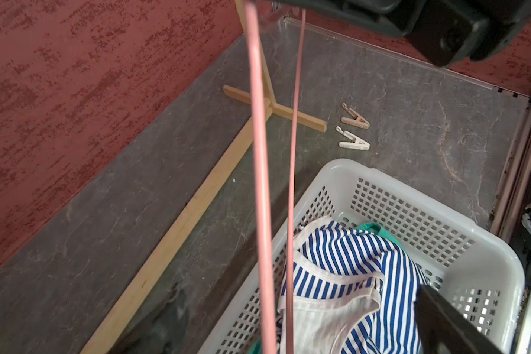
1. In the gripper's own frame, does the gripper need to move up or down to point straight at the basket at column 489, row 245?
down
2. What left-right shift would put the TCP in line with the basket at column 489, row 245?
8.9 in right
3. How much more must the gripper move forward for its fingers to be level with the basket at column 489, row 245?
6.3 in
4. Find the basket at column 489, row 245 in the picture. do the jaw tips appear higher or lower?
lower
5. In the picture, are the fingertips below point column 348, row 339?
no
